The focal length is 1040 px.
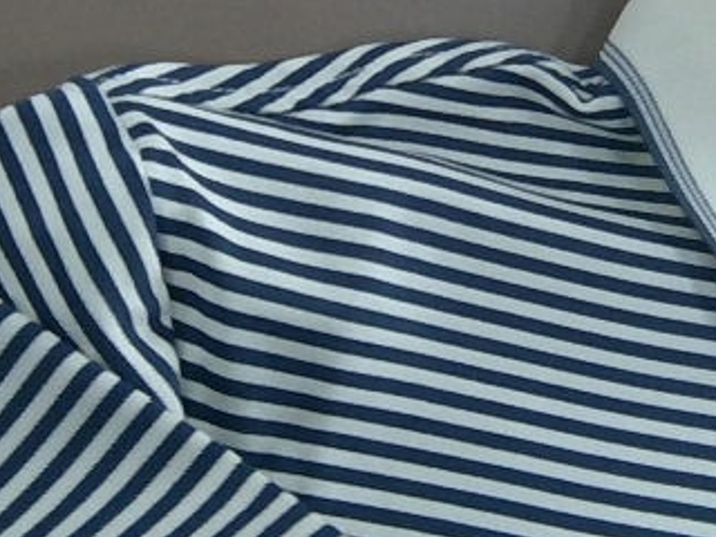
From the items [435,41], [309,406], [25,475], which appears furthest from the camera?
[435,41]

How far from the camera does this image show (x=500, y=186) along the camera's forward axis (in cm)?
22.5

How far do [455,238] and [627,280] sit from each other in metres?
0.040

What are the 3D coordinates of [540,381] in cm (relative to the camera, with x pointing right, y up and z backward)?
(3.8, -2.3, -21.7)

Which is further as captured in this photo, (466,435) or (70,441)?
(466,435)

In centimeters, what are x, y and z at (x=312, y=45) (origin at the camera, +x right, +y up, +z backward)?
(-1.0, 4.9, -22.7)

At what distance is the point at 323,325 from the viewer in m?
0.206

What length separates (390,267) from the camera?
0.699ft

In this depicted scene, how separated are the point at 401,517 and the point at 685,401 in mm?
68

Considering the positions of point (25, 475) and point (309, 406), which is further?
point (309, 406)

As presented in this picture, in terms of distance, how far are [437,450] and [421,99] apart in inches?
2.91

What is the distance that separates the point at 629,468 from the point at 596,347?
0.083 ft

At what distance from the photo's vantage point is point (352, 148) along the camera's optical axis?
21.5 centimetres

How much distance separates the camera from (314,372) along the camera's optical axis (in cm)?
20.5

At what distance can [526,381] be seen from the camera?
0.216 metres

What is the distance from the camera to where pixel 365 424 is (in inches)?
8.08

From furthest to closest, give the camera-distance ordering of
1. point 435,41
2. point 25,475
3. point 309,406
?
1. point 435,41
2. point 309,406
3. point 25,475

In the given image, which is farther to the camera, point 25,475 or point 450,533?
point 450,533

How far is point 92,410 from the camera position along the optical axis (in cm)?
18.5

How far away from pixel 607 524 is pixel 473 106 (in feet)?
0.299

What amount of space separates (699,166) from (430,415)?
0.267 feet

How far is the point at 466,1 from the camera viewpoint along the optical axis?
23.8 cm

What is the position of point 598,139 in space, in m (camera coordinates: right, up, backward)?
(0.054, 0.029, -0.234)
